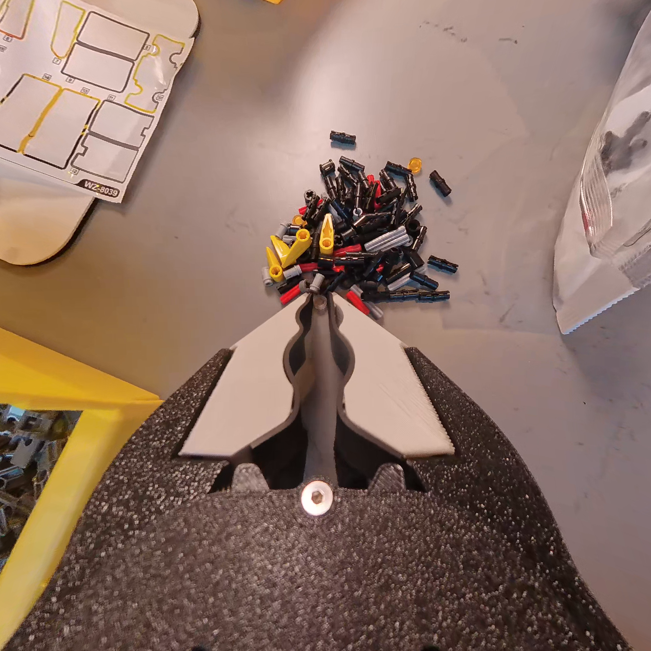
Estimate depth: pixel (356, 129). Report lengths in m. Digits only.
0.176
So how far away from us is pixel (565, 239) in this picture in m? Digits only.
0.136
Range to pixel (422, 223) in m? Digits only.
0.160
